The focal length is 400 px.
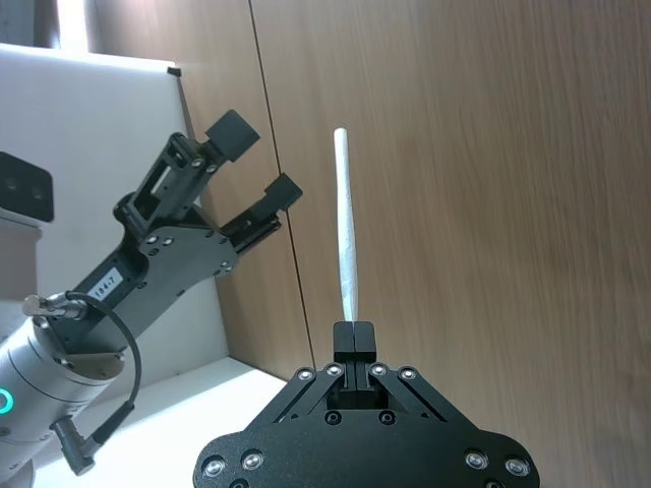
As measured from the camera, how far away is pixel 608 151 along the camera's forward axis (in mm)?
278

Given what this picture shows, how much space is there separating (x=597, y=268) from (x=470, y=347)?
0.481ft

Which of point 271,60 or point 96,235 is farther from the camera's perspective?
point 96,235

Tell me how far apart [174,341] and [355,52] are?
679mm

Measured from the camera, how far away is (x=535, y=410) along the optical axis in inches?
14.19

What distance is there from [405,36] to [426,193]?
0.508ft

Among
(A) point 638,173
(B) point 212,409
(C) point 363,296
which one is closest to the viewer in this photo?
(A) point 638,173

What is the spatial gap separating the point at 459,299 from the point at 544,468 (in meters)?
0.169

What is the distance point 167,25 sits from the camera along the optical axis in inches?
32.09

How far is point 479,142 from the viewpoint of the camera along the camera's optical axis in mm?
352

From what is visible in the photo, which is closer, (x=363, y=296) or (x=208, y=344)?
(x=363, y=296)

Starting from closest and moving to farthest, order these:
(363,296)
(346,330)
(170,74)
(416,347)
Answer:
(346,330) < (416,347) < (363,296) < (170,74)

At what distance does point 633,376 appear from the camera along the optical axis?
0.293m

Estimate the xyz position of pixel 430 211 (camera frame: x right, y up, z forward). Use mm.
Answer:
(110, 33, 408)

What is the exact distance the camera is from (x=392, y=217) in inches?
17.70

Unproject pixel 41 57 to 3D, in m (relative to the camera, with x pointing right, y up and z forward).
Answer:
(-0.483, 0.321, 0.681)

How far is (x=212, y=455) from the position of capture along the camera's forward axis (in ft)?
0.340

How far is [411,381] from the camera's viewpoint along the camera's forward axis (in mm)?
143

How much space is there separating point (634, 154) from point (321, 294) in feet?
1.337

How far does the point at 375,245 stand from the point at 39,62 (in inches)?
26.06

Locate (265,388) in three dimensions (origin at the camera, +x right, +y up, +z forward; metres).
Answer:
(-0.103, -0.262, 0.725)

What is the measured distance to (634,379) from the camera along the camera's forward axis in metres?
0.293

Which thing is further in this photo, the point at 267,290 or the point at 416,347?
the point at 267,290
